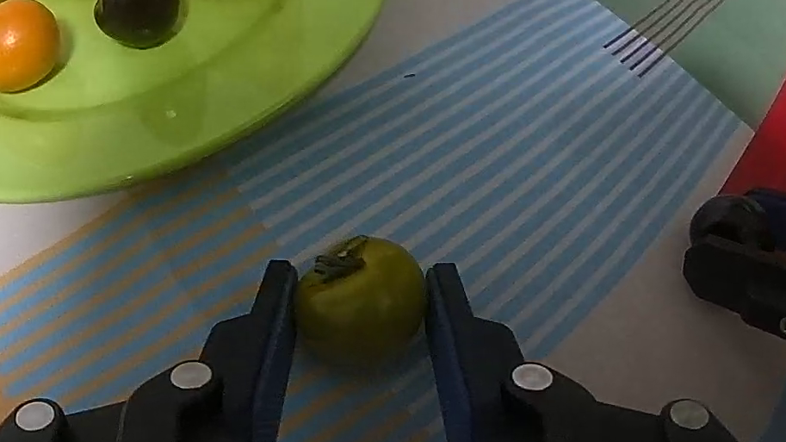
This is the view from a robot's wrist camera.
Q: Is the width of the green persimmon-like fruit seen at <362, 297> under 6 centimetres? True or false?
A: true
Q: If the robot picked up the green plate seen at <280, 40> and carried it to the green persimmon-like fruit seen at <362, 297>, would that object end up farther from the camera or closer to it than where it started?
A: closer
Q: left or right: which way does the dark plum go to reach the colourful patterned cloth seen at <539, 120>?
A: right
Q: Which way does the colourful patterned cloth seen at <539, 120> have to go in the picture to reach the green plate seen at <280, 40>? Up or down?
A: up
